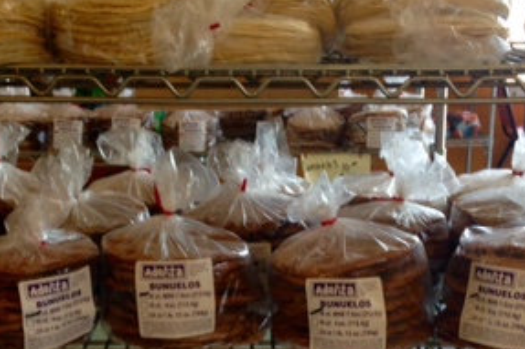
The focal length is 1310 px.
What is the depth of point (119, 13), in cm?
129.3
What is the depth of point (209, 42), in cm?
129.4
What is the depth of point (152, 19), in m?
1.290
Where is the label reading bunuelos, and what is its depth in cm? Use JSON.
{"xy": [502, 307], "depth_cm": 132.4}
